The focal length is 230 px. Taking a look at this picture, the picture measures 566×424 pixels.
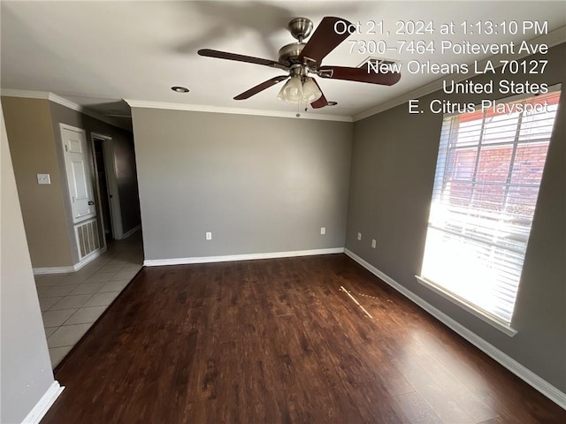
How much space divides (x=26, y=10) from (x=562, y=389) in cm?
388

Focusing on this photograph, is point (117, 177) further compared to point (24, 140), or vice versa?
point (117, 177)

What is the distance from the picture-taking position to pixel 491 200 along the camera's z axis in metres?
1.87

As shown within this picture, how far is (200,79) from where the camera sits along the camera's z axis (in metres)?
2.30

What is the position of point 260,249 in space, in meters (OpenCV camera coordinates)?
(-0.37, 0.62, 3.84)

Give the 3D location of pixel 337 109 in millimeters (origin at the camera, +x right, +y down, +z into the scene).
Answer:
(778, -1475, 3359)

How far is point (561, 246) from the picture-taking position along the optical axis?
1482mm

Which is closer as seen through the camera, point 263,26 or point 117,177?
point 263,26

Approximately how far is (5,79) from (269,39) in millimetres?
2745

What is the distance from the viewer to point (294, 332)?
213 cm

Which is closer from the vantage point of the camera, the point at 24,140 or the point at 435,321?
the point at 435,321

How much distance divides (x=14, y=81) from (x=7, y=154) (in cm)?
198

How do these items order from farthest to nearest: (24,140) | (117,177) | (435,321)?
(117,177) > (24,140) > (435,321)

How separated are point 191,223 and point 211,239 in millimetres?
395

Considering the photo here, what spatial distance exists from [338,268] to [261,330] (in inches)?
69.7

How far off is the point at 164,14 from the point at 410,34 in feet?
4.94

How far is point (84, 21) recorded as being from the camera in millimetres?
1395

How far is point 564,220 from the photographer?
1467 mm

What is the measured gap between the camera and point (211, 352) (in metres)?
1.89

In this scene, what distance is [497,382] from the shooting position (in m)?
1.65

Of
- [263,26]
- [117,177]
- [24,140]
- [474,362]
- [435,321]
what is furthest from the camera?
[117,177]

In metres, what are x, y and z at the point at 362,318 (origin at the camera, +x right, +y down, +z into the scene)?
(0.79, 1.07, 2.35)

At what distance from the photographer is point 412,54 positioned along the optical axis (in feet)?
5.83
